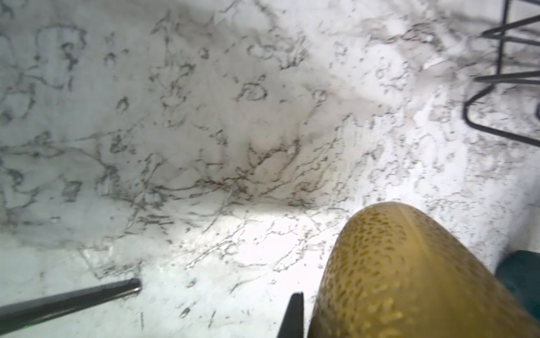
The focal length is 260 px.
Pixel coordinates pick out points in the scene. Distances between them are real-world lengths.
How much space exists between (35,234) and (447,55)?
252mm

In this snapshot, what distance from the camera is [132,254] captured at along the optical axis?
136 millimetres

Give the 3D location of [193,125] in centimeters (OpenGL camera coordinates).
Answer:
(-3.6, 2.0, -13.1)

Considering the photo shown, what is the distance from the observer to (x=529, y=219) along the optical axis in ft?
0.81

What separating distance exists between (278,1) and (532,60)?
242 millimetres

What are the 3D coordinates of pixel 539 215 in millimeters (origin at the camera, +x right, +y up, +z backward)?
(310, -50, -251)

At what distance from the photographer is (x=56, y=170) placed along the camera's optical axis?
0.12 meters

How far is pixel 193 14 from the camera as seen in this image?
0.12 metres

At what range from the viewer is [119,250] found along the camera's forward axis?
13.4 centimetres

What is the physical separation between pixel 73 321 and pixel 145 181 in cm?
6.9

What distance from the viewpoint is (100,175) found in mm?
125

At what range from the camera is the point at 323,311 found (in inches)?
2.80

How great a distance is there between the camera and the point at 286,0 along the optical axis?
13.0 centimetres

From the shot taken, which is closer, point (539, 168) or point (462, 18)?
point (462, 18)

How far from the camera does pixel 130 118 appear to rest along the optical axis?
4.86 inches

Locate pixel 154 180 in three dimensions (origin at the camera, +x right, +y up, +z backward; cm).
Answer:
(-5.4, -0.5, -13.2)

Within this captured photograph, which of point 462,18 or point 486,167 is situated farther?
point 486,167

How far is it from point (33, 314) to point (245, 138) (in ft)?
0.38

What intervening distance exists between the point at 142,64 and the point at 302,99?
7.8 centimetres

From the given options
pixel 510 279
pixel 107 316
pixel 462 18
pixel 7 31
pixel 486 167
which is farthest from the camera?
pixel 510 279

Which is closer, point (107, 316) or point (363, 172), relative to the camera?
point (107, 316)

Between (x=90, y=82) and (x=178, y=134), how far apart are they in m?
0.04

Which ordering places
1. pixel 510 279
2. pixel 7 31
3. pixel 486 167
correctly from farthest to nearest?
1. pixel 510 279
2. pixel 486 167
3. pixel 7 31
